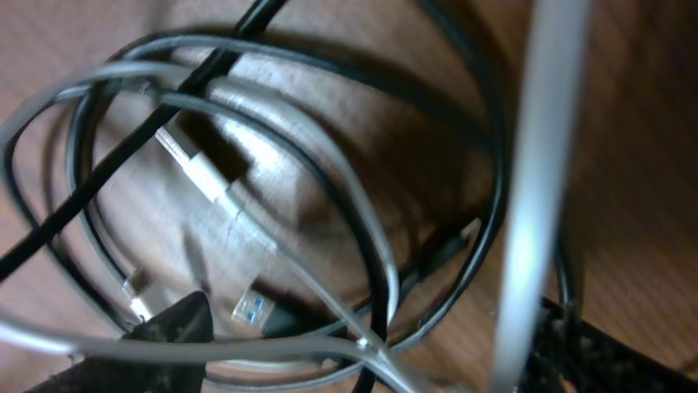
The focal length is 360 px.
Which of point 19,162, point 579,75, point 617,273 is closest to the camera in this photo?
point 579,75

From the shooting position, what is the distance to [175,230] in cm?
13.3

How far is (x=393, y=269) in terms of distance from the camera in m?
0.119

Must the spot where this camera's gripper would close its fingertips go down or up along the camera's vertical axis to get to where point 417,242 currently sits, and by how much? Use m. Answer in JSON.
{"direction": "up", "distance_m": 0.019}

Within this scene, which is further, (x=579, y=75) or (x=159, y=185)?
(x=159, y=185)

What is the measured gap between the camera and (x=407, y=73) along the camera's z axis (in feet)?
0.314

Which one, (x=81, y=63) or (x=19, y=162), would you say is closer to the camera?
(x=81, y=63)

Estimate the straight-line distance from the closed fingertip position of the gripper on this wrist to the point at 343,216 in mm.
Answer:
35

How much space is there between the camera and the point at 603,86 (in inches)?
3.49

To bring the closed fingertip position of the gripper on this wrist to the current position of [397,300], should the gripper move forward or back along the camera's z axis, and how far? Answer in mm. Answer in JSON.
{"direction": "forward", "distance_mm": 28}

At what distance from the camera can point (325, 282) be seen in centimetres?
13.1

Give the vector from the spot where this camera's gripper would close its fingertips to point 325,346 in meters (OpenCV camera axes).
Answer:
(-0.007, 0.023, 0.039)

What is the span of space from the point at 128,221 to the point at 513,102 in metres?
0.139

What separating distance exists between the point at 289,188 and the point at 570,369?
0.285 ft

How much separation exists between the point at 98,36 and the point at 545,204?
0.470ft

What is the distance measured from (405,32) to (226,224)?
3.41 inches

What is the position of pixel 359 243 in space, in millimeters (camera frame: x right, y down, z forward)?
(4, 16, 116)

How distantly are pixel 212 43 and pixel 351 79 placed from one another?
4.1 cm

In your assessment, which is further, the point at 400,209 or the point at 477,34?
the point at 400,209

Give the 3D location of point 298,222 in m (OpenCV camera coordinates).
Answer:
(-0.016, 0.009, 0.122)

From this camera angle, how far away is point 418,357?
13.9 centimetres

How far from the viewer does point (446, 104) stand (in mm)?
97

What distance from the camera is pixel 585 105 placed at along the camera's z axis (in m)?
0.091

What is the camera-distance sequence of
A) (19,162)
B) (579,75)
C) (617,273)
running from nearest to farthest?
(579,75) < (617,273) < (19,162)

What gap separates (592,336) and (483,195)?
49 millimetres

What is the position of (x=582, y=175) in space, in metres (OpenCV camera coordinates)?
(0.067, -0.006, 0.099)

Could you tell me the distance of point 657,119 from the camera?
0.090 m
